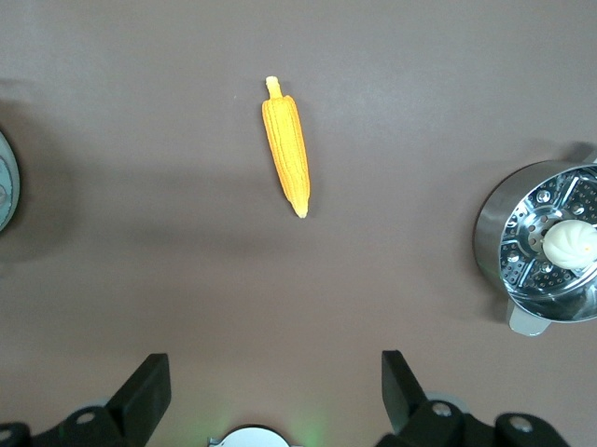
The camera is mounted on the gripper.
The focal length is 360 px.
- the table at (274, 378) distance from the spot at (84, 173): 0.480 m
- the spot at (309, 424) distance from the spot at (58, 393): 0.483 m
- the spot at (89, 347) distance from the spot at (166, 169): 0.368 m
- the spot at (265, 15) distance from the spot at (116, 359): 0.638 m
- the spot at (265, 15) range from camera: 0.509 m
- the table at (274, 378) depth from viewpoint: 0.664 m
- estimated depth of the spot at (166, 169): 0.568 m
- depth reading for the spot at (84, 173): 0.572 m
